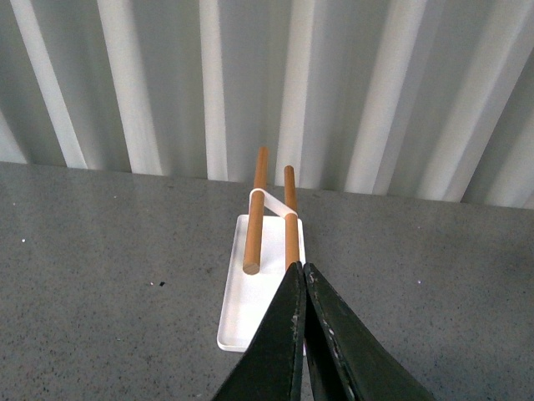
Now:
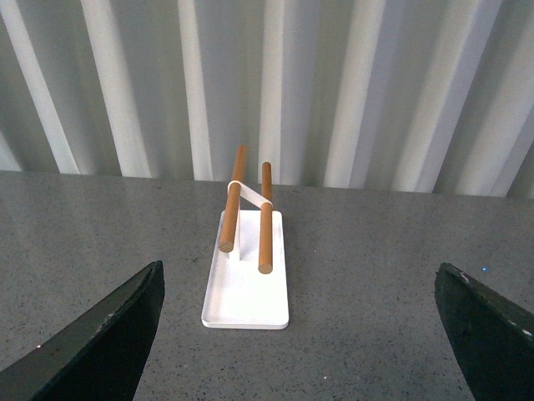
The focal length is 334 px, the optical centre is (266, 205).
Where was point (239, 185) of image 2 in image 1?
[262, 193]
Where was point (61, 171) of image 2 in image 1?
[68, 165]
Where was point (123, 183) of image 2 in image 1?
[132, 180]
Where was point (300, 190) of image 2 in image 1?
[321, 195]
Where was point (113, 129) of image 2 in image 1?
[124, 123]
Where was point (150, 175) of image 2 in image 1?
[161, 172]
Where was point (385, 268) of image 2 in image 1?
[416, 287]
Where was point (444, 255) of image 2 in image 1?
[479, 274]
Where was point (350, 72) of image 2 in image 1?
[382, 70]
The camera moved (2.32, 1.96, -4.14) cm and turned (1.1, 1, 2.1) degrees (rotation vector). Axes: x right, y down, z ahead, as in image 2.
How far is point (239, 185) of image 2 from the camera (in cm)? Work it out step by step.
Match in image 1: (262, 193)
Lens distortion: small
Without the rotation = (262, 193) rotated by (-1.1, -1, -2.1) degrees = (256, 200)
Shift in x = 256 - 239 = 17 px
Pixels from centre = 256 - 266 = -10 px
Depth = (focal length * move right - pixels from centre * move ahead) / shift = (334 * 2.32 - (-10) * (-4.14)) / 17 = (774.88 - 41.4) / 17 = 733.48 / 17 = 43.1 cm
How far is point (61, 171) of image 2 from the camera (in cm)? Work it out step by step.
Match in image 1: (68, 165)
Lens distortion: small
Without the rotation = (68, 165) rotated by (-1.1, -1, -2.1) degrees = (59, 179)
Shift in y = 179 - 171 = 8 px, too small to triangulate
Depth ≈ 71.4 cm
